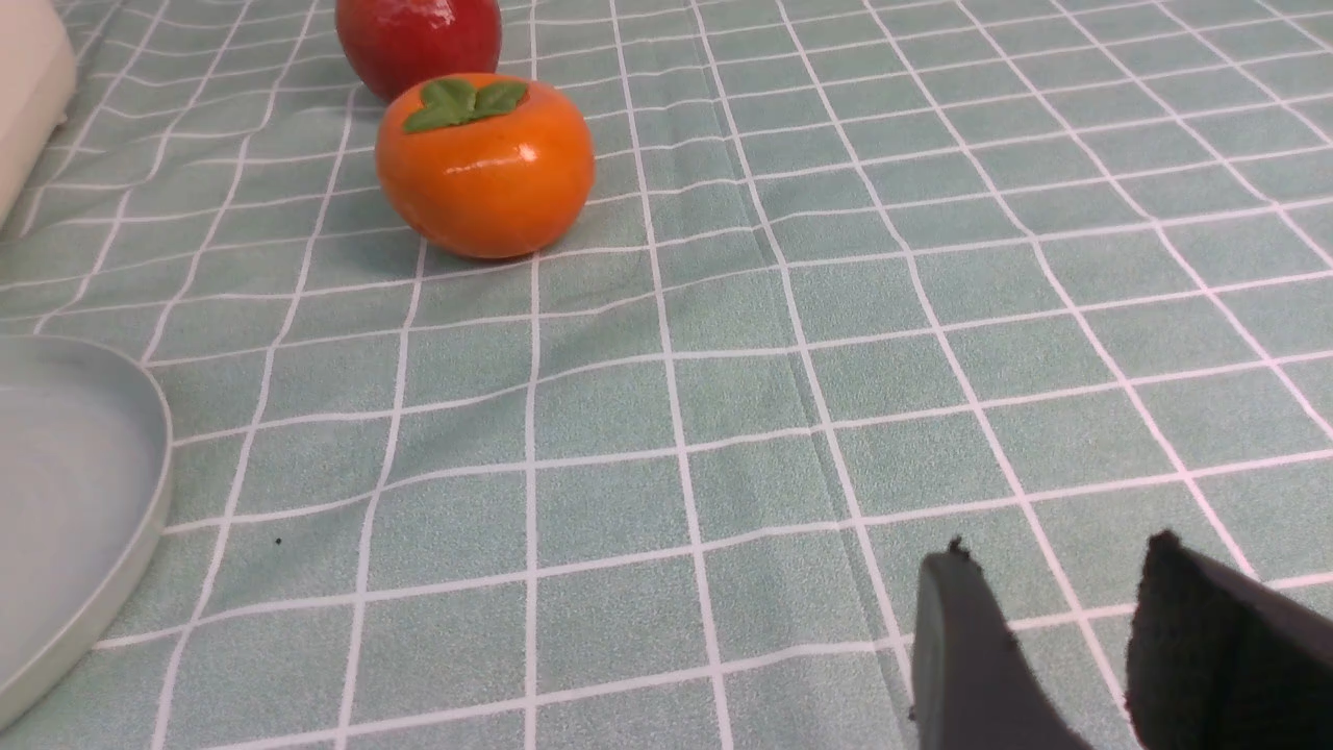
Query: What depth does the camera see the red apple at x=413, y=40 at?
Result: approx. 44.7 cm
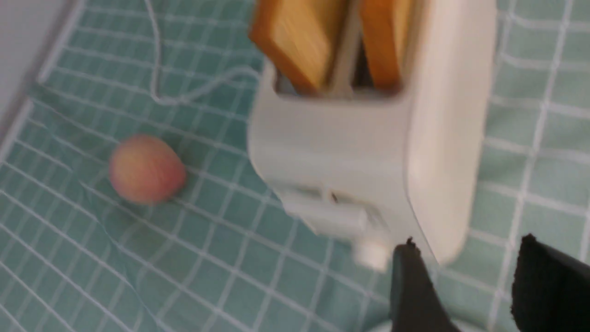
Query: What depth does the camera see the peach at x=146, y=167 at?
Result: approx. 48.8 cm
